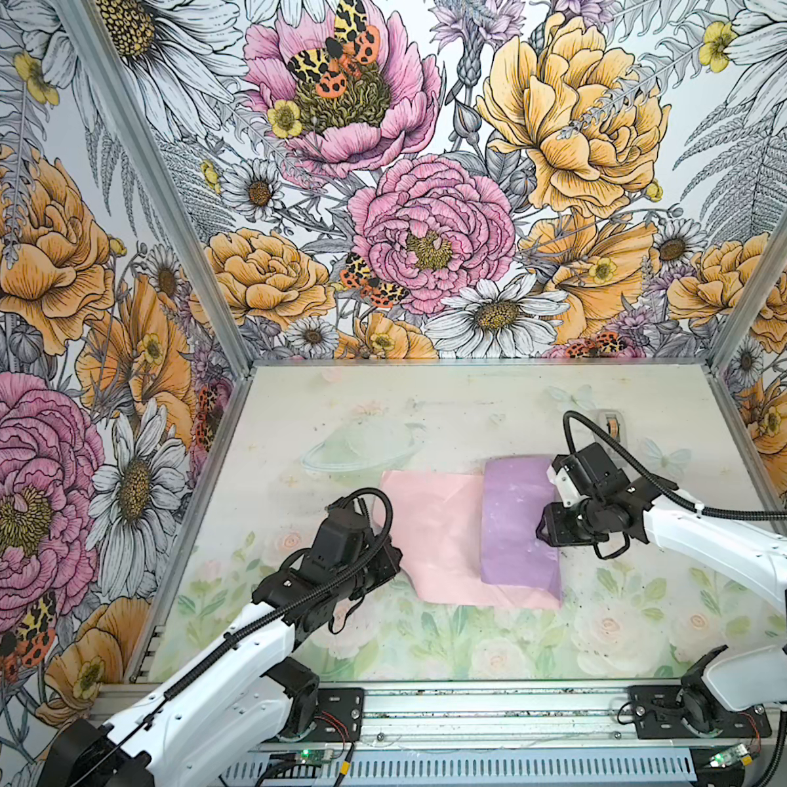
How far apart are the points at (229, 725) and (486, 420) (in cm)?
73.2
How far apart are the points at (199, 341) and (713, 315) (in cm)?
118.2
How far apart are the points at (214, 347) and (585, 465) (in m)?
0.91
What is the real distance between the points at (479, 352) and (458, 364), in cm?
6.2
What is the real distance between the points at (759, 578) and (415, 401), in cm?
80.8
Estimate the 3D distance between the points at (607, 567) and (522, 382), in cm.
49.5
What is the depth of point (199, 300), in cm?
109.0
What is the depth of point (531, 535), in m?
0.87
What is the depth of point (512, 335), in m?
1.24
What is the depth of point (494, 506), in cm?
90.8
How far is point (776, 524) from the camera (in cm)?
98.5
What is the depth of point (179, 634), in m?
0.83
